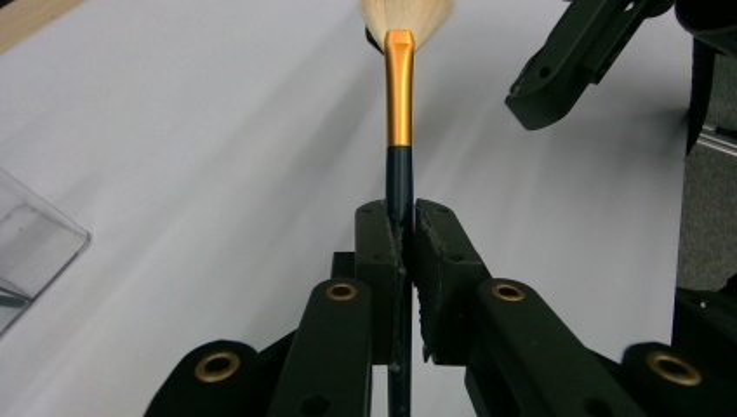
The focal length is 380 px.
Prompt: How far away does point <607, 32> sit from the point where this was shot? Write numbers in words.
Response: eleven centimetres

Prompt: I want the one farther from the camera, the gold ferrule at <398, 96> or point <338, 310>.
Response: the gold ferrule at <398, 96>

Prompt: Point <205, 75>: more than 20 centimetres from the lens or not? (yes/no)
Response: yes

Prompt: Which is nearer in depth, point <696, 332> or point <226, 324>?
Response: point <226, 324>

